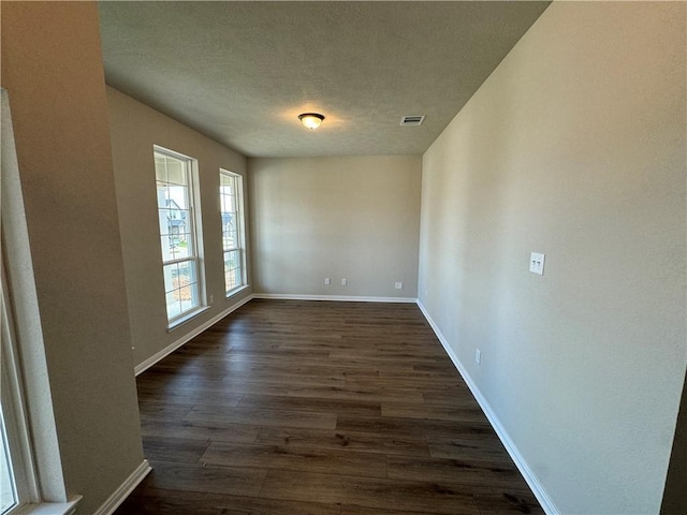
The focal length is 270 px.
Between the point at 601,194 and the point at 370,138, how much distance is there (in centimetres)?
304

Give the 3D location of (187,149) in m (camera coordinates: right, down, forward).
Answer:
(-1.88, -1.30, 3.21)

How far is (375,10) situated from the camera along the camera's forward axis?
143 centimetres

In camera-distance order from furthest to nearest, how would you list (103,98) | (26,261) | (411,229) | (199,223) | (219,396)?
(411,229) → (199,223) → (219,396) → (103,98) → (26,261)

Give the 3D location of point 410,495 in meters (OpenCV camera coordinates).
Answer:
(0.35, 1.25, 1.41)

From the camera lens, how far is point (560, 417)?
125 centimetres

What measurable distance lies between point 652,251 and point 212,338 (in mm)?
3783

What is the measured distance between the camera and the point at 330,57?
1.84 meters

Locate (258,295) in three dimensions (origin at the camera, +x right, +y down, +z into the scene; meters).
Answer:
(-1.66, 0.74, 5.20)

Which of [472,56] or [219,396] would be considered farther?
[219,396]

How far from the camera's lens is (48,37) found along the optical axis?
3.30 feet

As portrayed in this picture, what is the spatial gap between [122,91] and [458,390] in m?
3.92

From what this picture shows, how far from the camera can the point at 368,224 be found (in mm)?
4812

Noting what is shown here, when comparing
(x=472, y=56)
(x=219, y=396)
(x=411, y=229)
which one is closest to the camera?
(x=472, y=56)

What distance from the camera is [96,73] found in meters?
1.19

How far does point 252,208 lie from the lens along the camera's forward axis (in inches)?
197

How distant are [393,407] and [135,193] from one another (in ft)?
9.78

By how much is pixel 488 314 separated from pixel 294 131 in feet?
9.79

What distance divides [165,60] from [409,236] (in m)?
3.91

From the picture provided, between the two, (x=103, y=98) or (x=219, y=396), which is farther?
(x=219, y=396)

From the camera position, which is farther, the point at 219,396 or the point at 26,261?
the point at 219,396

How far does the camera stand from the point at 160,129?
9.18 ft

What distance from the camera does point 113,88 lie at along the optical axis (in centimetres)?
226
